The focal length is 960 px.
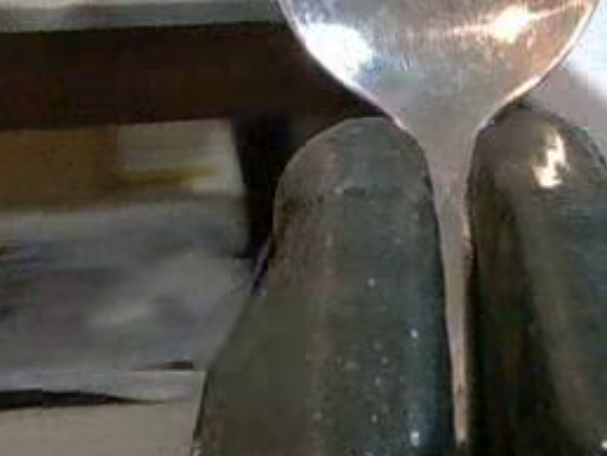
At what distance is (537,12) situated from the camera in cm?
11.2

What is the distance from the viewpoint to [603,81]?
463 millimetres

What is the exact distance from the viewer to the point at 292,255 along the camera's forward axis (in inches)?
2.91

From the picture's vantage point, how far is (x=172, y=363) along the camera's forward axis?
0.97 metres

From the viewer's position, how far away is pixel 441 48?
11.3cm

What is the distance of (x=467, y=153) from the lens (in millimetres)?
102

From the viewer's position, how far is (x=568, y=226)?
72 millimetres

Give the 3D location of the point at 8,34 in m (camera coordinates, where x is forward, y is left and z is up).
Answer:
(0.554, 0.173, 0.115)

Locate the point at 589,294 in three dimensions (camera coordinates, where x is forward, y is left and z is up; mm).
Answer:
(65, -19, -4)

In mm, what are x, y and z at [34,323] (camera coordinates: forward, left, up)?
(992, 271, -92)

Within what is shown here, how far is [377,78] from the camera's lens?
11.3cm

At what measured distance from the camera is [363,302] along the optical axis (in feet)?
0.22
